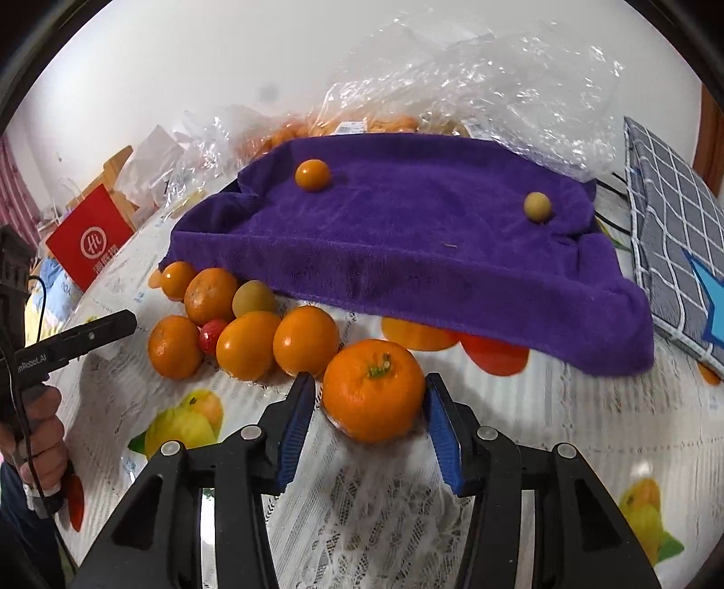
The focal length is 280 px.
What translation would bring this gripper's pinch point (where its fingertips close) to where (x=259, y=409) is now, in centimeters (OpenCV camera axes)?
(-5.7, 1.5, 0.0)

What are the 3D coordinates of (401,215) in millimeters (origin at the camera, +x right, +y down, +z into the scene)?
(27, -72, 209)

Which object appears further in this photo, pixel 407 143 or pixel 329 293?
pixel 407 143

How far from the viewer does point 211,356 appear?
0.154 meters

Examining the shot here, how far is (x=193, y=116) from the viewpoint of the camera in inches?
10.61

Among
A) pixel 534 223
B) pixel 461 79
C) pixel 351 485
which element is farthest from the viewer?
pixel 461 79

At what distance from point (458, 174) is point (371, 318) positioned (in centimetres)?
18.8

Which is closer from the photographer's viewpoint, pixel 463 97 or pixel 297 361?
pixel 297 361

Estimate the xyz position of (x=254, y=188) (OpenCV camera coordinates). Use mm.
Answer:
(-120, -128, 261)

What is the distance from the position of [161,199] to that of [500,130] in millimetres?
648

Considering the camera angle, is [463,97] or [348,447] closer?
[348,447]

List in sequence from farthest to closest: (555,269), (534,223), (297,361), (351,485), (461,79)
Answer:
1. (461,79)
2. (534,223)
3. (555,269)
4. (297,361)
5. (351,485)

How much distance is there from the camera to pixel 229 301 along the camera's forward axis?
0.156 metres

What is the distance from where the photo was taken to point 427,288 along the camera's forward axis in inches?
5.28

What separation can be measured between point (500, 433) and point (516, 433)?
0.153 ft

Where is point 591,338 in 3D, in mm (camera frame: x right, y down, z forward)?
(110, 15, 104)

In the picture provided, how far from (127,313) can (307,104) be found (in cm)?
47.2

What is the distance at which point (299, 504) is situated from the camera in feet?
0.317

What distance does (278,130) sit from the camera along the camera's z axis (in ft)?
1.192

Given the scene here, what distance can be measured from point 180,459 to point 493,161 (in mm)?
314

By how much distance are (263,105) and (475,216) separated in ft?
1.673

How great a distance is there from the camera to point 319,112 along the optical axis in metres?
0.361

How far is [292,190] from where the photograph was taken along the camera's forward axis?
0.879 feet

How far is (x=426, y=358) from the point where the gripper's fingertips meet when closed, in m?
0.032

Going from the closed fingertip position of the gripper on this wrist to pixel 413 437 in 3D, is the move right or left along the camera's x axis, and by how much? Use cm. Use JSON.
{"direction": "right", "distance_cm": 1.9}

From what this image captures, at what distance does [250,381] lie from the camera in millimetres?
140

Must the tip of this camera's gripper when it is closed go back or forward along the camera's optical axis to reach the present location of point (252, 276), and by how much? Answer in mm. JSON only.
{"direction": "forward", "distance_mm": 45}
